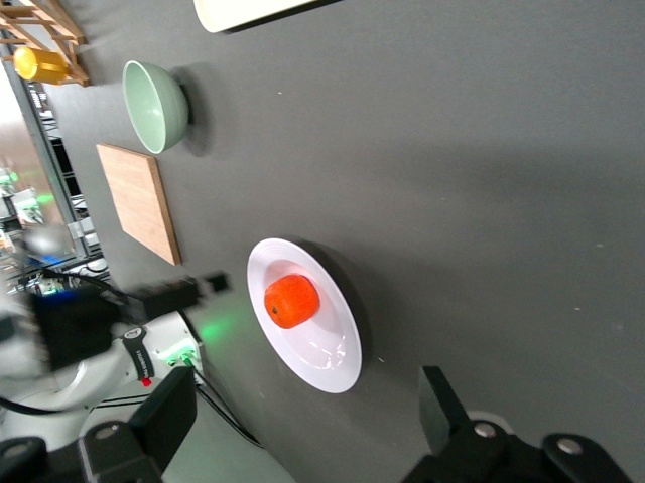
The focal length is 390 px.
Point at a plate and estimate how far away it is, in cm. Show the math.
Location: (318, 349)
Opposite edges: (266, 240), (342, 392)
Apparent size = sqrt((342 - 266)**2 + (392 - 240)**2) = 170 px
Real size ~ 21.6 cm
Distance from the camera = focal length * real size / apparent size = 390 * 21.6 / 170 = 49.6 cm
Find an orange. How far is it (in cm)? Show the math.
Location: (292, 301)
Opposite edges: (268, 312), (314, 288)
Apparent size = sqrt((314 - 268)**2 + (312 - 288)**2) = 52 px
Real size ~ 6.6 cm
Distance from the camera = focal length * real size / apparent size = 390 * 6.6 / 52 = 49.5 cm
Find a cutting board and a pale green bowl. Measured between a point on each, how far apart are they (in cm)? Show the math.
Cutting board: at (133, 176), depth ~ 85.6 cm
Pale green bowl: at (164, 126), depth ~ 55.3 cm
Difference in the image plane ~ 19.6 cm
Depth difference = 85.6 - 55.3 = 30.3 cm
Straight-line distance = sqrt(difference in the image plane**2 + depth difference**2) = sqrt(19.6**2 + 30.3**2) = 36.1 cm
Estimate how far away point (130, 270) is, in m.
1.220
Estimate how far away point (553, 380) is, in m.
0.318
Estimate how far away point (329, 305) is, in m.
0.489
